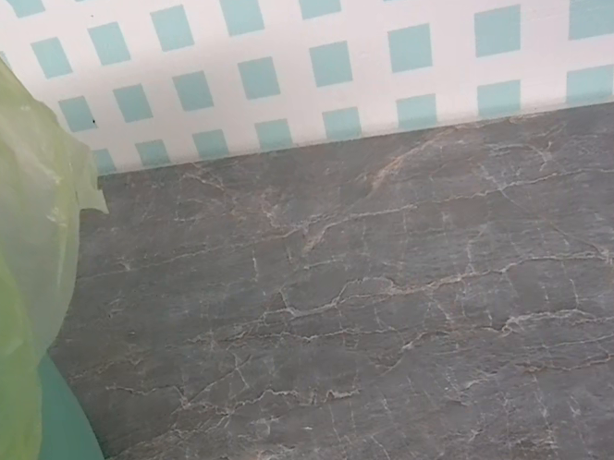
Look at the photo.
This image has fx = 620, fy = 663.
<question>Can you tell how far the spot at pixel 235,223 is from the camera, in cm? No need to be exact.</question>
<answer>Approx. 45 centimetres.</answer>
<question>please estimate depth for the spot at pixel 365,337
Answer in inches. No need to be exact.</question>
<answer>Approx. 13 inches.</answer>
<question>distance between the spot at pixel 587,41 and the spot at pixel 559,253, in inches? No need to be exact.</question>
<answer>Approx. 7 inches.</answer>
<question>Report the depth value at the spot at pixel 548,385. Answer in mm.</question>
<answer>Approx. 290 millimetres.</answer>
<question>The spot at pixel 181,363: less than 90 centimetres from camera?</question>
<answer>Yes.</answer>
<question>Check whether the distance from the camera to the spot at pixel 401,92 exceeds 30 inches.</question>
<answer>No.</answer>
